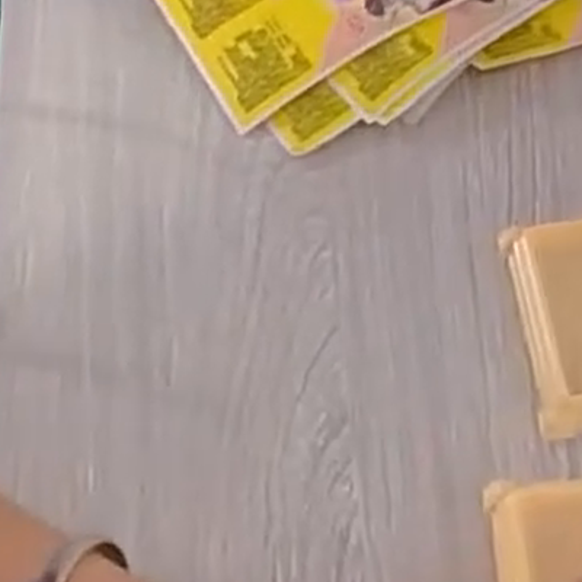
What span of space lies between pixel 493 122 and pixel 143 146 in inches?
5.53

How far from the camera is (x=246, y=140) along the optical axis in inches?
17.46

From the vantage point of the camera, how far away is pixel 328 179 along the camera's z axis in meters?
0.427

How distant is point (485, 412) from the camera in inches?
14.88

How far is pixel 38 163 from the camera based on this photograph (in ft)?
1.528

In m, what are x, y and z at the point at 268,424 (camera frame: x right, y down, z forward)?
(-0.007, 0.045, 0.388)

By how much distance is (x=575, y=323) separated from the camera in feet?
1.256

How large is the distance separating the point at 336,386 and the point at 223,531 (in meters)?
0.061

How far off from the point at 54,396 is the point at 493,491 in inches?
6.15

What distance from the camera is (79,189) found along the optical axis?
1.461 ft

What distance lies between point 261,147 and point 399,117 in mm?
56

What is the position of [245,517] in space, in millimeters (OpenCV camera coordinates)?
(-15, 74, 375)

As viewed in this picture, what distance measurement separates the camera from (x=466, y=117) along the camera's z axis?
0.430 metres

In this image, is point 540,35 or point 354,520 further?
point 540,35

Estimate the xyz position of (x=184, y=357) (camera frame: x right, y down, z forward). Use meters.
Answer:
(-0.038, 0.023, 0.406)

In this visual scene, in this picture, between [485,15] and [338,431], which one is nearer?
[338,431]

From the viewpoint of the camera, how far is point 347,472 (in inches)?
14.82

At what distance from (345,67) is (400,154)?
42 millimetres

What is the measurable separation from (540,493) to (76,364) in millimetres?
169

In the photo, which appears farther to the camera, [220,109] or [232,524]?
[220,109]

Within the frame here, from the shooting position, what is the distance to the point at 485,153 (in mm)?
423
